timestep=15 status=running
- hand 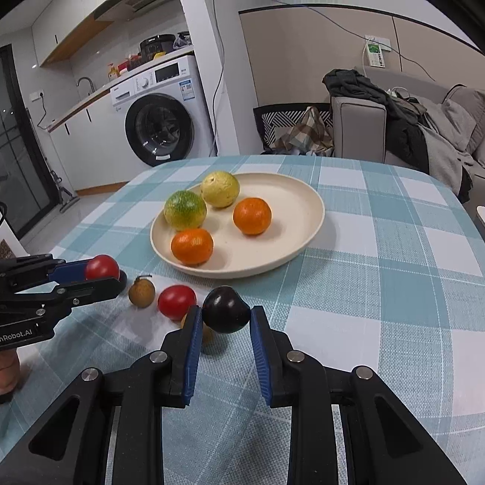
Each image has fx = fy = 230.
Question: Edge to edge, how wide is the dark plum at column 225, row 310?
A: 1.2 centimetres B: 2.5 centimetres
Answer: B

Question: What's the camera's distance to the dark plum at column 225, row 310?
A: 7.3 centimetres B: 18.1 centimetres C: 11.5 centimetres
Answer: C

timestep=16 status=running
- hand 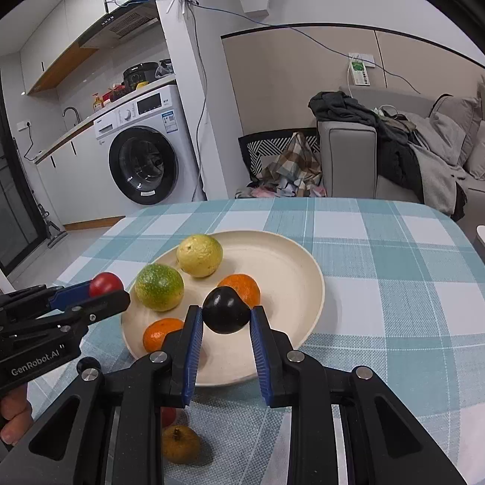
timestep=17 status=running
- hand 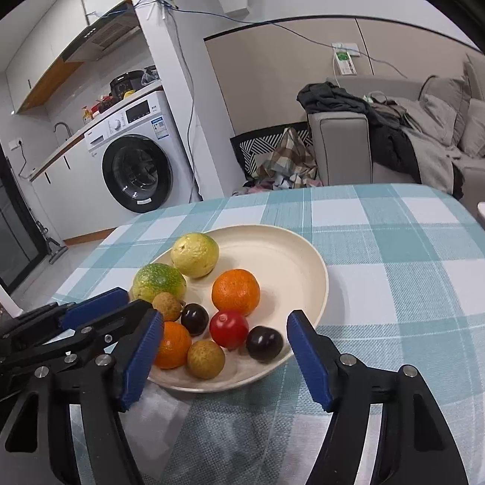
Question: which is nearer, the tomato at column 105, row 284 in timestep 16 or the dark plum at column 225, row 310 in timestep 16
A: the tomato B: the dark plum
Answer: B

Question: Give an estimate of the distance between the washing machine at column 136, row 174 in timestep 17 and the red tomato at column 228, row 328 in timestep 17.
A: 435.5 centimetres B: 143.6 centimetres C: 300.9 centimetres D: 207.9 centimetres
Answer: B

